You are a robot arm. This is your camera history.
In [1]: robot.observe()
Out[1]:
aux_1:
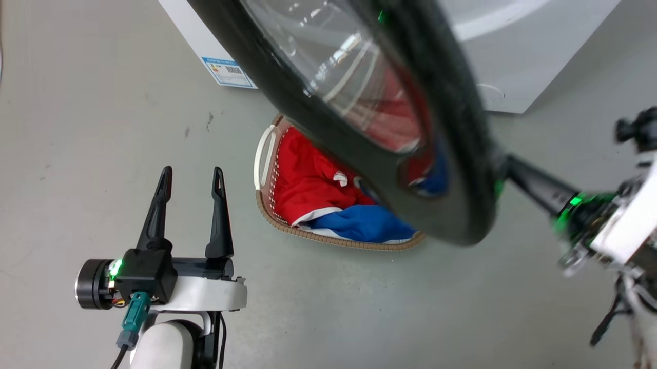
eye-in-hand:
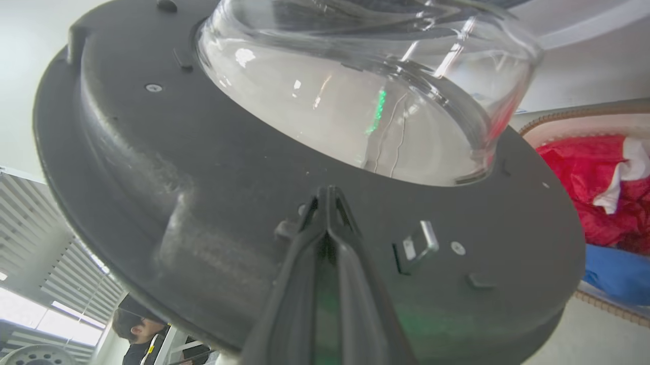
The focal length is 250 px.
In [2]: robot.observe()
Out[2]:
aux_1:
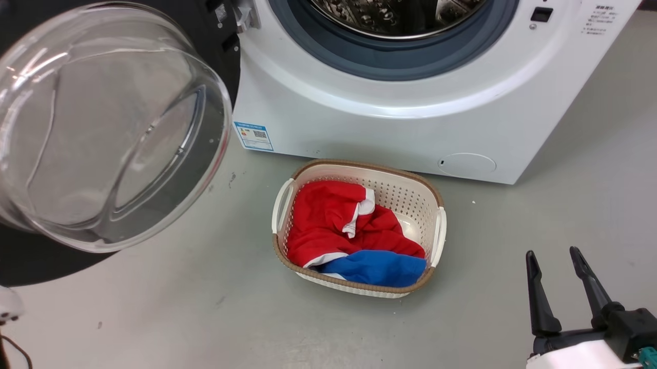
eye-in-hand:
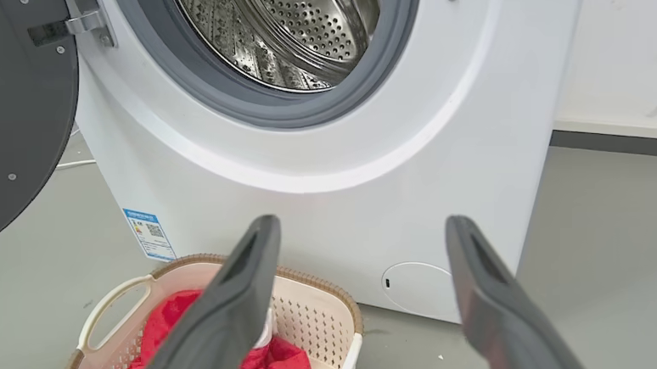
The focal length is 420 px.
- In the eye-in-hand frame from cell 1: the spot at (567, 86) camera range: 39 centimeters
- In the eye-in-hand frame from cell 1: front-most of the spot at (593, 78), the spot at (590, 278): The spot at (590, 278)
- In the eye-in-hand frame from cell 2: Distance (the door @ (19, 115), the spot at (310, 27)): 49 centimeters
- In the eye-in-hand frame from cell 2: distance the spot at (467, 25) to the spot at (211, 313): 36 centimeters
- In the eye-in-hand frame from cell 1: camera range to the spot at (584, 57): 31 centimeters
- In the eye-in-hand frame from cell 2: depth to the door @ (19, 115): 47 centimeters
